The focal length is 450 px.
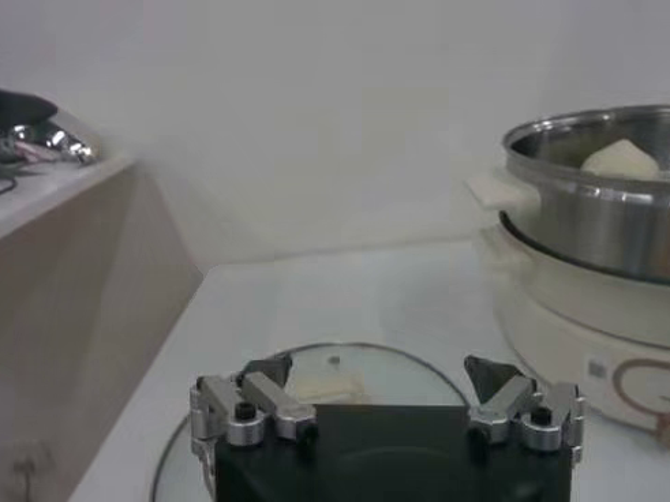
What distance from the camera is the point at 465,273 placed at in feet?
2.065

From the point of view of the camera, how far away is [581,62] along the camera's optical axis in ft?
1.985

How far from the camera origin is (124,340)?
0.832 m

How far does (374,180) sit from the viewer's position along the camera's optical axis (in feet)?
2.267

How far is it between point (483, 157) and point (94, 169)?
21.23 inches

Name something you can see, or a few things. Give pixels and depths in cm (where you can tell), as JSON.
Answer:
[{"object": "small pale label", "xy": [598, 368], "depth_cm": 35.2}, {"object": "glass lid", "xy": [348, 375]}]

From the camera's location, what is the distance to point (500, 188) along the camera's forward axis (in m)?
0.374

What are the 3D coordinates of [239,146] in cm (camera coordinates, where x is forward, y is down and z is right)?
(67.8, -15.4, -14.0)

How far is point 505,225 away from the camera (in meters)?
0.410

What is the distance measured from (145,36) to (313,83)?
231 millimetres

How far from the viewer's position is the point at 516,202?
35.6 cm

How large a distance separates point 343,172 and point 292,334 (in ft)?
0.871

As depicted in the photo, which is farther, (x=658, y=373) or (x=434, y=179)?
(x=434, y=179)

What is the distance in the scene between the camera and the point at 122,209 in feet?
2.384

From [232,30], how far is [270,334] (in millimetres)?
405

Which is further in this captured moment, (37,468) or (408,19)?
(37,468)

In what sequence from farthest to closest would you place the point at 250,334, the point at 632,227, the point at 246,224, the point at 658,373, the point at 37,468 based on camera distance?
the point at 37,468, the point at 246,224, the point at 250,334, the point at 658,373, the point at 632,227

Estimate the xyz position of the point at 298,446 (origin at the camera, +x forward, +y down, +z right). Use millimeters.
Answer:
(146, 63, -12)
